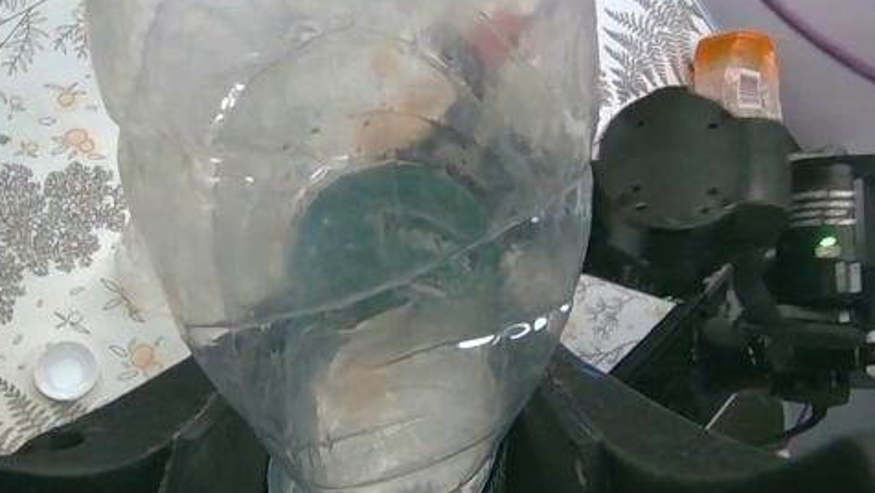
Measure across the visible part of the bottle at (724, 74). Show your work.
Actual size ≈ 6.9 cm
Edges: (693, 74), (778, 74)
Size in the image = 778 − 693 = 85 px
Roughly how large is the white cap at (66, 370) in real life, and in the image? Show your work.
Actual size ≈ 3.0 cm
Edges: (66, 343), (66, 400)
Size in the image = 400 − 343 = 57 px
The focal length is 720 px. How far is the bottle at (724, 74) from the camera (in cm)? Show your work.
Distance = focal length × actual size ÷ size in the image = 720 × 6.9 ÷ 85 = 58.4 cm
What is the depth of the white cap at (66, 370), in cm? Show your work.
Distance = focal length × actual size ÷ size in the image = 720 × 3.0 ÷ 57 = 37.9 cm
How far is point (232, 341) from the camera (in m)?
0.082
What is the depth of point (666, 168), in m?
0.265
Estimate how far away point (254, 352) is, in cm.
8.2
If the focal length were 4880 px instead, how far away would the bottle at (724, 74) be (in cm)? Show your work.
Distance = focal length × actual size ÷ size in the image = 4880 × 6.9 ÷ 85 = 396.1 cm
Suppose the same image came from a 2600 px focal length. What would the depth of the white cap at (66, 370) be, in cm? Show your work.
Distance = focal length × actual size ÷ size in the image = 2600 × 3.0 ÷ 57 = 136.8 cm
